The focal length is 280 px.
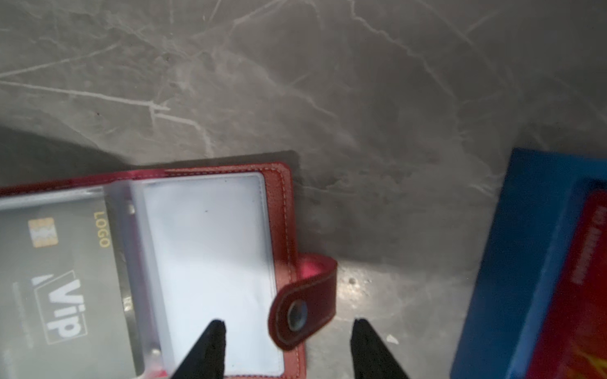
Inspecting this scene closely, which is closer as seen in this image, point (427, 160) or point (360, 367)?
point (360, 367)

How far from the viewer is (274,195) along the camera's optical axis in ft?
0.41

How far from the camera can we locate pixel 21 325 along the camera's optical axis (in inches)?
4.13

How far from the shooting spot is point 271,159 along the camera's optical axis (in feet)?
0.40

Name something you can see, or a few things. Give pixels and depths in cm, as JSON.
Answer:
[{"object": "dark VIP card", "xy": [45, 291], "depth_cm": 10.5}, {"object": "open card holder", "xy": [206, 270], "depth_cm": 13.0}]

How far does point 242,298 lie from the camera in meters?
0.13

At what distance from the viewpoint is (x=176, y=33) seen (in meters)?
0.11

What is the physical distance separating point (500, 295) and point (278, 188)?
10.0 centimetres

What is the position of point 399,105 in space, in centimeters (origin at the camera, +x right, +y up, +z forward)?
(3.9, 3.3, 11.6)

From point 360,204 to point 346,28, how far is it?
68 millimetres

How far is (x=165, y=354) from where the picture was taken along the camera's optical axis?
0.13m

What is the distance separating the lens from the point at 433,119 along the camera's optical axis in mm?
117

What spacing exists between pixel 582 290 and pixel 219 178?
14.0cm

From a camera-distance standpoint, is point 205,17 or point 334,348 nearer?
point 205,17

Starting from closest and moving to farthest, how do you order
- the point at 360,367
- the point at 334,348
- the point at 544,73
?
the point at 360,367 → the point at 544,73 → the point at 334,348

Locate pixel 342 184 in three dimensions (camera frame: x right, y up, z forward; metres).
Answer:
(0.017, 0.002, 0.124)

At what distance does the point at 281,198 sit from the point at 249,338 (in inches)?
2.73

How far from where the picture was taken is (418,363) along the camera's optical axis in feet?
0.47
